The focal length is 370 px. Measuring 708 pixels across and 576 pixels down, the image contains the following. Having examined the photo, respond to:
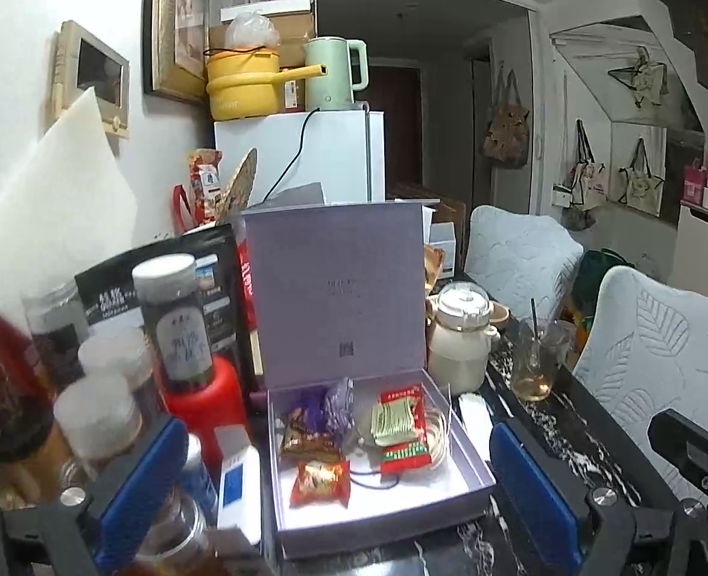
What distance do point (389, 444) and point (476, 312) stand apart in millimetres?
204

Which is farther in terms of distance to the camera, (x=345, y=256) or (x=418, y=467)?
(x=345, y=256)

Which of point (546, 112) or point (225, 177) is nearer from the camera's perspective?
point (225, 177)

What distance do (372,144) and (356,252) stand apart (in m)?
0.728

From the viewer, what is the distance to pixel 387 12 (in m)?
1.989

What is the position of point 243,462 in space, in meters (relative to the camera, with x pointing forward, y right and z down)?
(0.313, -0.104, 0.165)

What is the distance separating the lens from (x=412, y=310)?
1.598 ft

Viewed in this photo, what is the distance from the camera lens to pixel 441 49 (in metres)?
2.884

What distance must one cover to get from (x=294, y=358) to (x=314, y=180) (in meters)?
0.738

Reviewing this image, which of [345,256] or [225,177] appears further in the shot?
[225,177]

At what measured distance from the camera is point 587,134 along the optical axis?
70.17 inches

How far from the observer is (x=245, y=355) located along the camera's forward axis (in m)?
0.470

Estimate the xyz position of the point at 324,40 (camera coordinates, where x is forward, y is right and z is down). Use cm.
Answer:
(93.0, -7.7, -74.6)

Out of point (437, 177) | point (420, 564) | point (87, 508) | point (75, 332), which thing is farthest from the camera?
point (437, 177)

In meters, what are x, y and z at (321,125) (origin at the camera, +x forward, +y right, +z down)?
(1.017, -0.092, -0.479)

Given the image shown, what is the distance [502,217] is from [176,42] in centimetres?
96.0

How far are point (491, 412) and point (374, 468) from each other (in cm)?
20.2

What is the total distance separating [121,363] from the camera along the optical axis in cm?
22.3

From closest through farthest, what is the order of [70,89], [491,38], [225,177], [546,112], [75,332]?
[75,332] < [70,89] < [225,177] < [546,112] < [491,38]

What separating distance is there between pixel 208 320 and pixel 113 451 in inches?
9.61

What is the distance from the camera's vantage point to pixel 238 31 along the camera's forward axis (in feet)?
2.660

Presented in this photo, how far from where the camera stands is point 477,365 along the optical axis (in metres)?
0.504

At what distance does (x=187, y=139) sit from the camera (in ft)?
3.120
